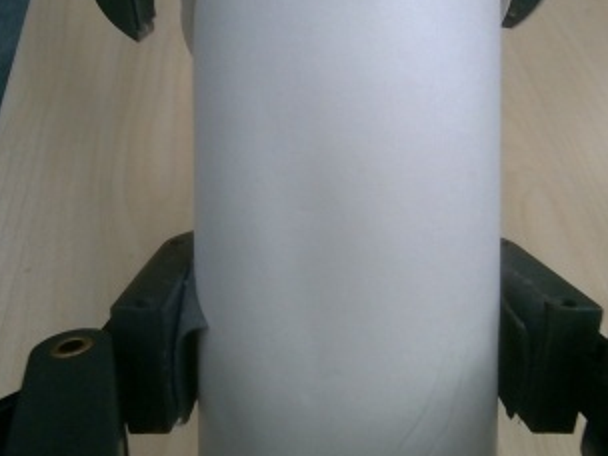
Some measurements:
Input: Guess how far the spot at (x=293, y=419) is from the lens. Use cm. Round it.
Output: 7 cm
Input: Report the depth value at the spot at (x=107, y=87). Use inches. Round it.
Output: 7 in
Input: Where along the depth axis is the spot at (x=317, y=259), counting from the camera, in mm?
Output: 66 mm
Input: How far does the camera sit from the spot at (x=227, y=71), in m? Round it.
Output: 0.07 m
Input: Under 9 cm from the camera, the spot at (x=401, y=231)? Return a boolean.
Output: true
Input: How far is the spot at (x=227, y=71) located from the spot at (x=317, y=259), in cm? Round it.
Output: 3 cm
